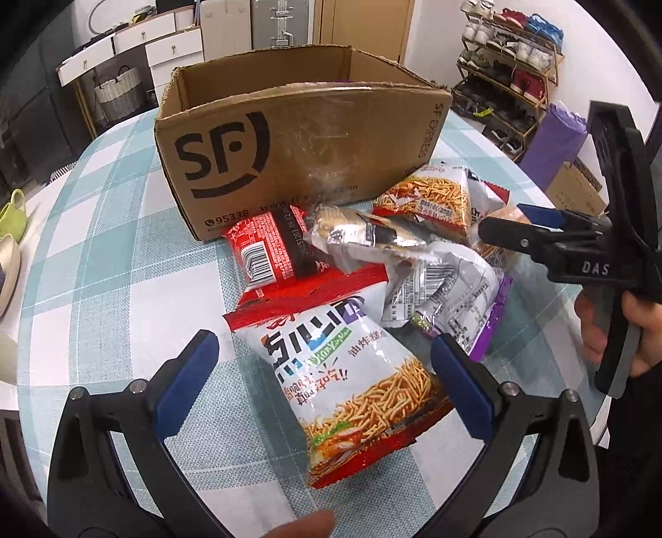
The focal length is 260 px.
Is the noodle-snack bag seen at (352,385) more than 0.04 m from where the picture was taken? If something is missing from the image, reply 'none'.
Yes.
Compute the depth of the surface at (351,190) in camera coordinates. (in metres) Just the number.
0.228
